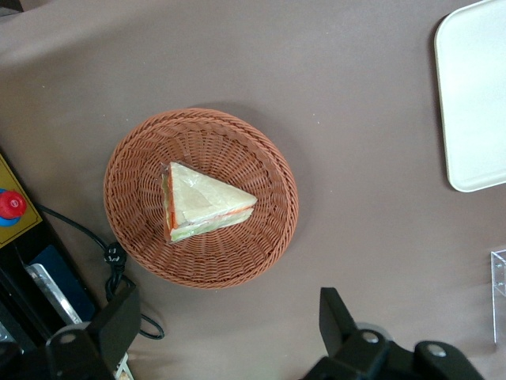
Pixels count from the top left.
What move, in centimetres along the camera axes (x right, y down, z forward), would bring the gripper's fingertips exactly to the sandwich?
(-5.8, -4.1, 26.0)

